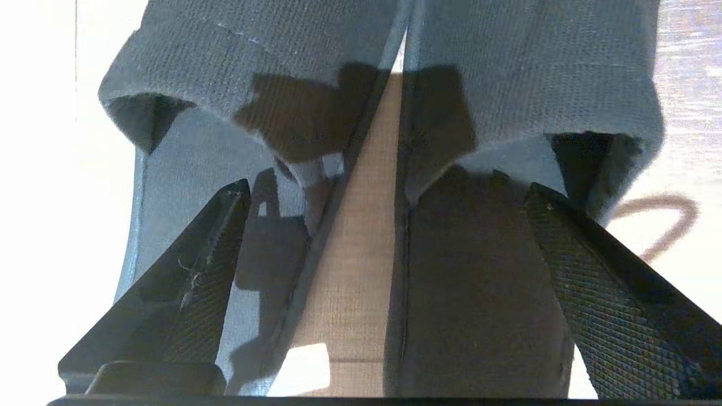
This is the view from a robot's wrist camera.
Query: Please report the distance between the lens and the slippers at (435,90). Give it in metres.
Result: 0.148 m
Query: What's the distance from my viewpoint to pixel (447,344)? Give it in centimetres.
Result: 14.9 cm
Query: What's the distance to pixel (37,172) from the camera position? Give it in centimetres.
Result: 15.1 cm
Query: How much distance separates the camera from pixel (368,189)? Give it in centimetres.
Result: 16.0 cm
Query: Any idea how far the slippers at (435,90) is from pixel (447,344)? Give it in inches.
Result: 4.1 in
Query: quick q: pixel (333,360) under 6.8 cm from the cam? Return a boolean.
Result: False
